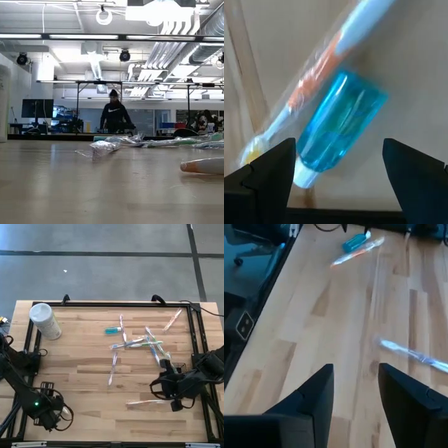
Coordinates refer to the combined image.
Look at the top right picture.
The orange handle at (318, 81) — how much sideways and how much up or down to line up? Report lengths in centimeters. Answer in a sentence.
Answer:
1.1 cm to the left and 2.9 cm up should do it.
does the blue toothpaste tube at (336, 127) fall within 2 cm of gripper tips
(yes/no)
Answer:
No.
